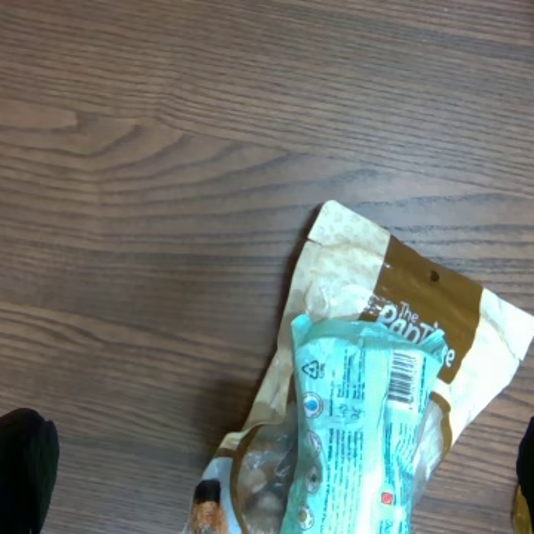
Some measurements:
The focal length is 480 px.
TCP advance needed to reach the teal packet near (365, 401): 0.12 m
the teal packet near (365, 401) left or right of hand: right
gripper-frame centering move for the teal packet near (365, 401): right 0.04 m; down 0.09 m
